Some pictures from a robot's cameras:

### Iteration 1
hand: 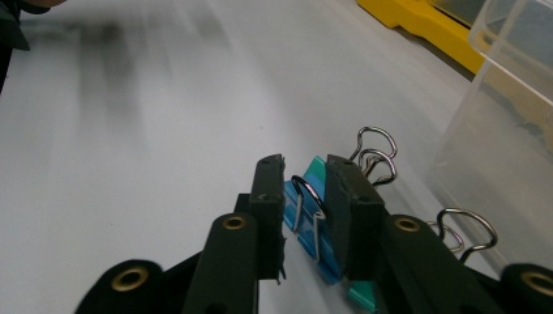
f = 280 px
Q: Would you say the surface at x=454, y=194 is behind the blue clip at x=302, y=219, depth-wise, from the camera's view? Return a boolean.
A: True
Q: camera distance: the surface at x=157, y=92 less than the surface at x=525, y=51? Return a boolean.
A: False
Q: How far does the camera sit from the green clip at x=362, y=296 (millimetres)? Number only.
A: 93
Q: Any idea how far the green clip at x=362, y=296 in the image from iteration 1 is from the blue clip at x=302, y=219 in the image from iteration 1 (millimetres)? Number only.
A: 33

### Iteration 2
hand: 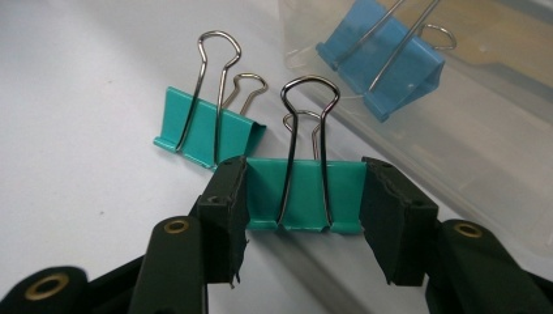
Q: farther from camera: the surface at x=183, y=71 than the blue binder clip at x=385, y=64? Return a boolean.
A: True
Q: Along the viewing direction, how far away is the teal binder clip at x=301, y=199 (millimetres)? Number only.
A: 88
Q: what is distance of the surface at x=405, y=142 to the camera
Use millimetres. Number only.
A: 129
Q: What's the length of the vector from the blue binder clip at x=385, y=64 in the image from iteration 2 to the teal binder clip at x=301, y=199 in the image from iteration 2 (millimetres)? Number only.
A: 58
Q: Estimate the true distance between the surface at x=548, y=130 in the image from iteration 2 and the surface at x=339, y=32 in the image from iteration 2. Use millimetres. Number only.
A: 108
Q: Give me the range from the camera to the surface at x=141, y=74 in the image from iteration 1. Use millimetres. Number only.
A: 223
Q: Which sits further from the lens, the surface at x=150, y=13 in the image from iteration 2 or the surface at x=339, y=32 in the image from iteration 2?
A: surface at x=150, y=13 in the image from iteration 2
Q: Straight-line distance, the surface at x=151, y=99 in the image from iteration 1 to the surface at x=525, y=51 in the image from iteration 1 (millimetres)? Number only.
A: 204
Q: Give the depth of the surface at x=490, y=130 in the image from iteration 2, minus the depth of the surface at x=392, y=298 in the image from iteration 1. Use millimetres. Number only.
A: 67
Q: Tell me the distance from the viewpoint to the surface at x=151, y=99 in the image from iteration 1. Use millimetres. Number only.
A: 204
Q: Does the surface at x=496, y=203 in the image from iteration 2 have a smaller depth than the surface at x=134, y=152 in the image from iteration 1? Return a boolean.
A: True
